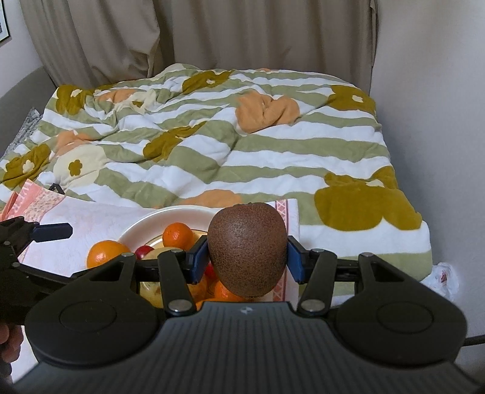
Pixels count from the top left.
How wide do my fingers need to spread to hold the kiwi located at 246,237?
About 0.043 m
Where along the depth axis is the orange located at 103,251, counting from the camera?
About 0.193 m
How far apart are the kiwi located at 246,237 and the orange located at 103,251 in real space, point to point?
About 0.170 m
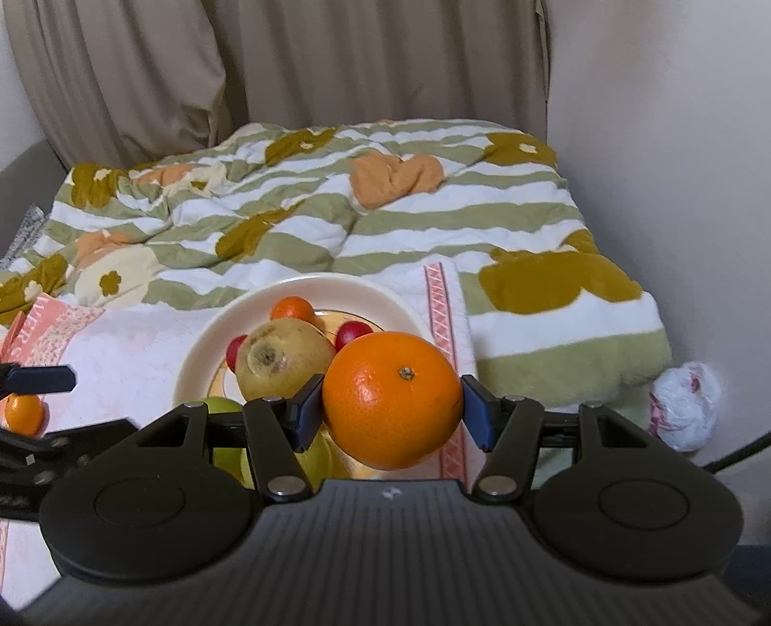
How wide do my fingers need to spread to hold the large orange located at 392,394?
About 0.049 m
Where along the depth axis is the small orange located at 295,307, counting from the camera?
About 0.272 m
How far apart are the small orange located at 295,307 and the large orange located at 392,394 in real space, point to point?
About 0.176 m
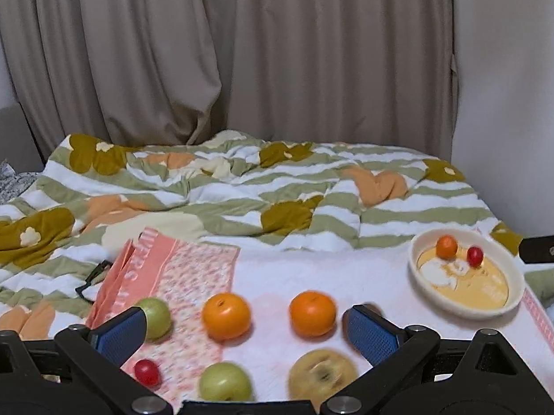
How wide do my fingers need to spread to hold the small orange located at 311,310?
About 0.054 m
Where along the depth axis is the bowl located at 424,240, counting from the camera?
About 0.474 m
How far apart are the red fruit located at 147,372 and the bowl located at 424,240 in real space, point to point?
About 0.441 m
